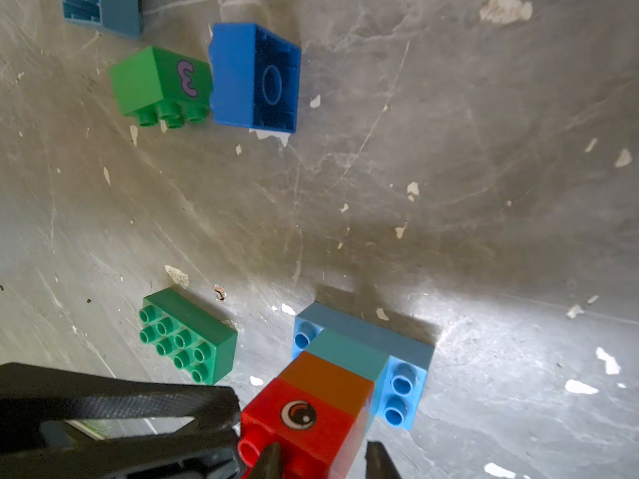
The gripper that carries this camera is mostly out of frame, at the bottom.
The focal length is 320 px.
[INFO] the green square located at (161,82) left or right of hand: left
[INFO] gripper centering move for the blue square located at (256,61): left 2.4 cm, up 10.2 cm
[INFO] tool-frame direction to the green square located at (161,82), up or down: up
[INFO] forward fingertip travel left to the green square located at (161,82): 9.4 cm
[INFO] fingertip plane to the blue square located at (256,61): 7.4 cm
